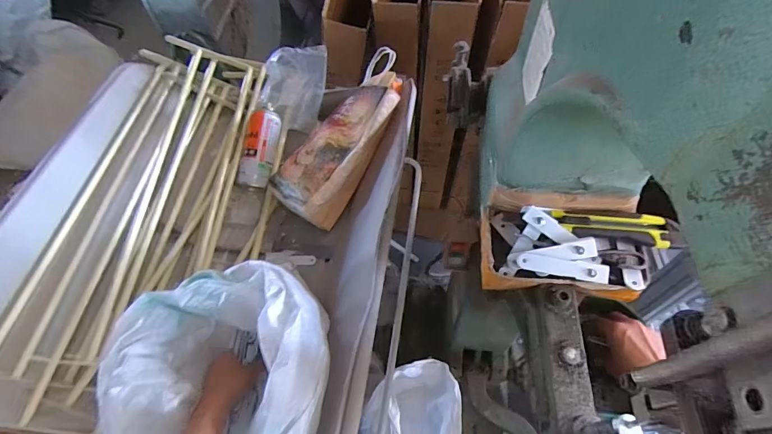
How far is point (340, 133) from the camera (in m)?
0.721
